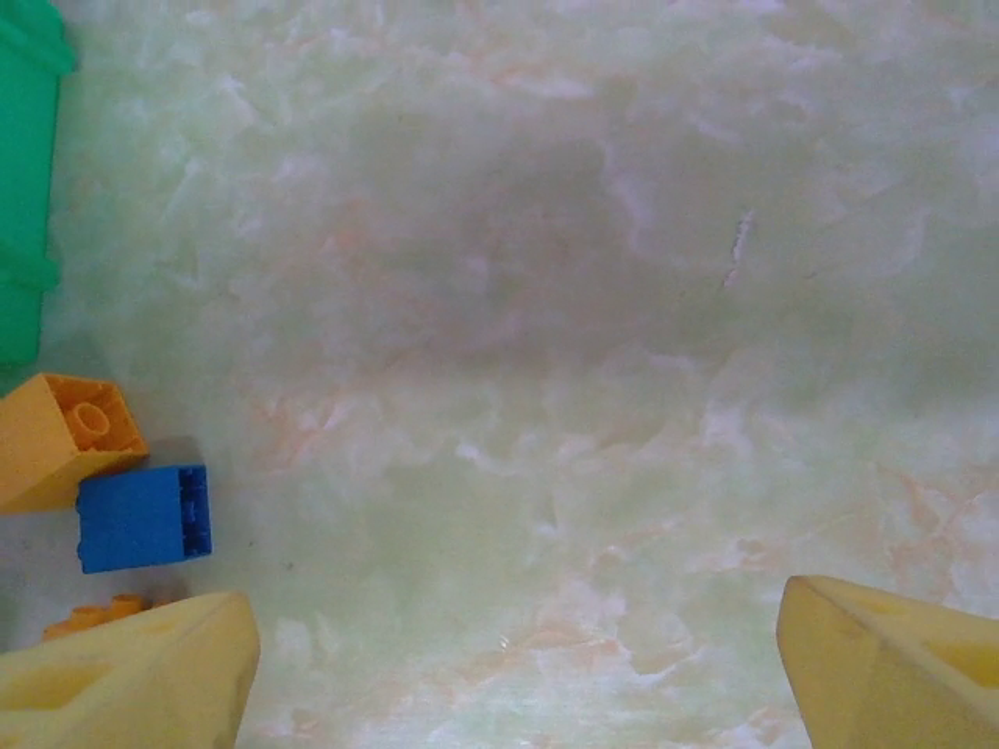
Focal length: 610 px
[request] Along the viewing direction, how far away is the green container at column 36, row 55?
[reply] 23.1 cm.
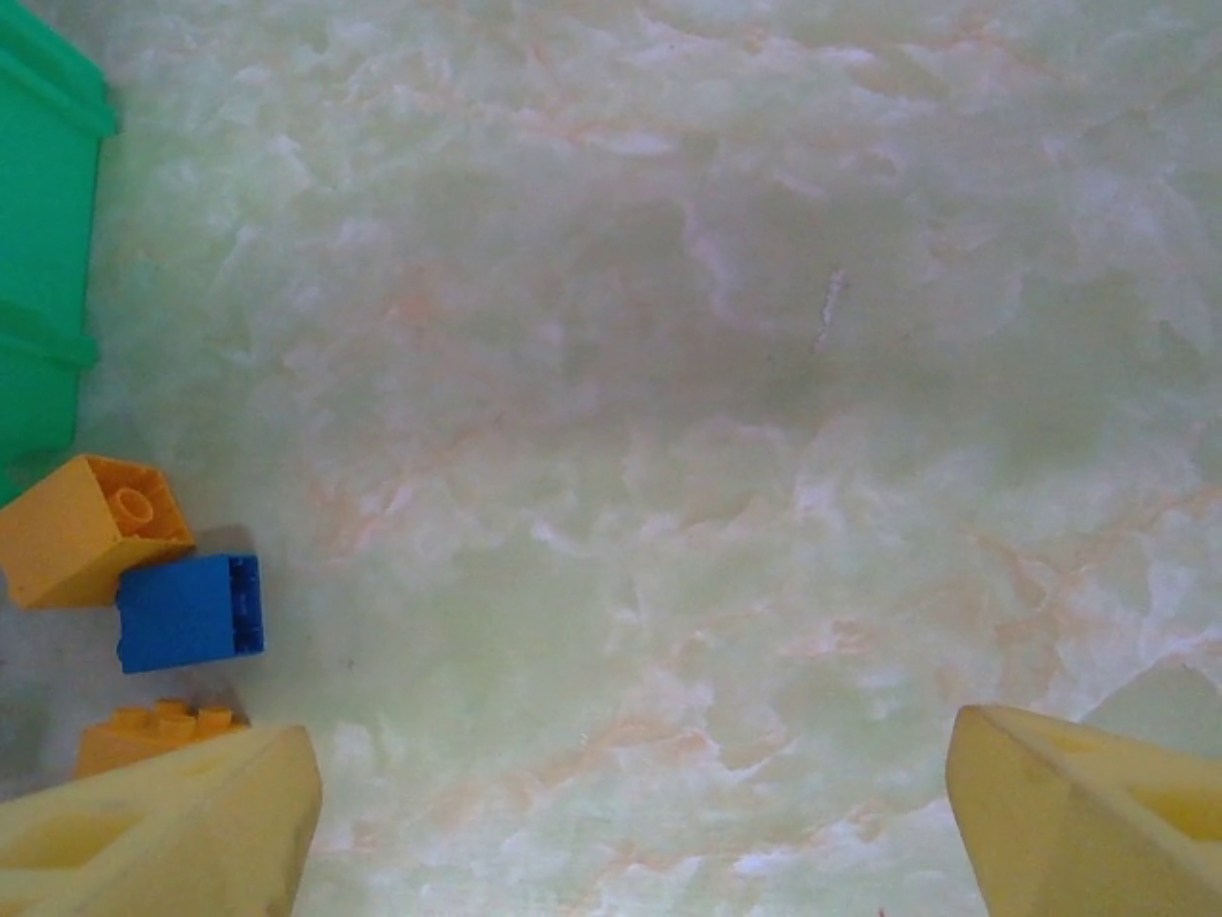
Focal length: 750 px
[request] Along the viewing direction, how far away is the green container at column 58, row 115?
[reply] 25.7 cm.
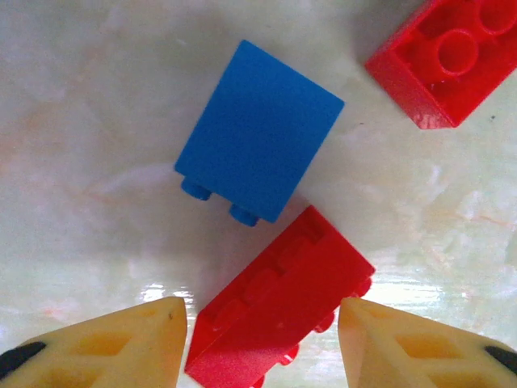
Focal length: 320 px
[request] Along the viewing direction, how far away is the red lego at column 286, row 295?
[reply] 9.4 cm.
